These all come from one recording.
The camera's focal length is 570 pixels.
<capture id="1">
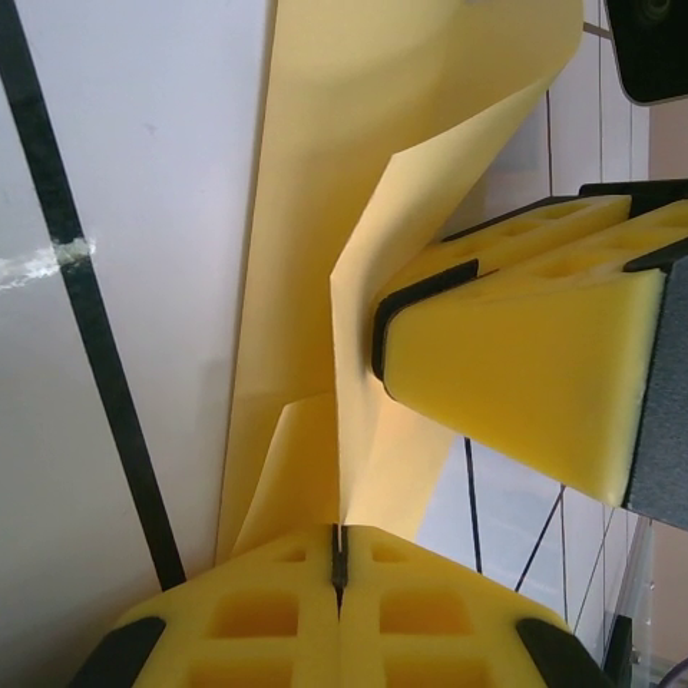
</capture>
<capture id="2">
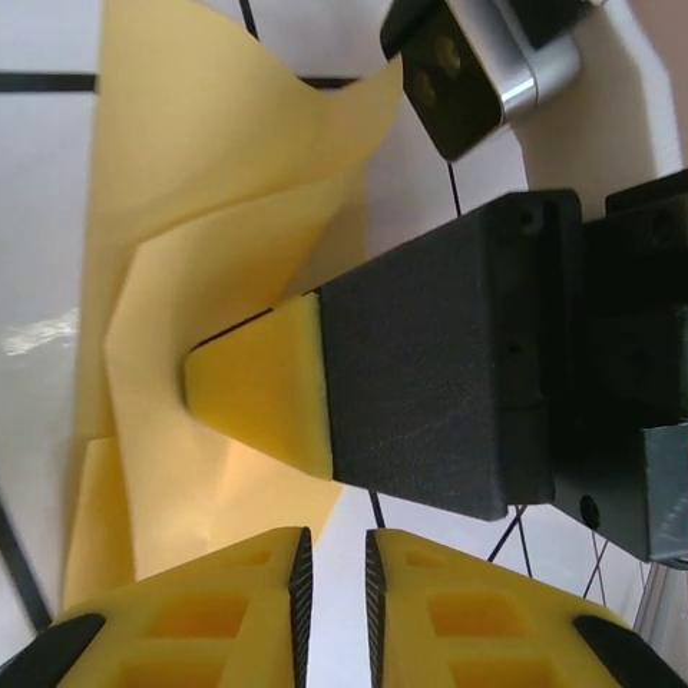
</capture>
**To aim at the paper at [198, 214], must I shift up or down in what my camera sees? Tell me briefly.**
Up, in the camera frame.

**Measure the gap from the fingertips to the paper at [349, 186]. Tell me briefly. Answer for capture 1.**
2.5 inches, roughly.

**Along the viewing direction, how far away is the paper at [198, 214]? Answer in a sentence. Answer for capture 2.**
I'd estimate 5.4 inches.

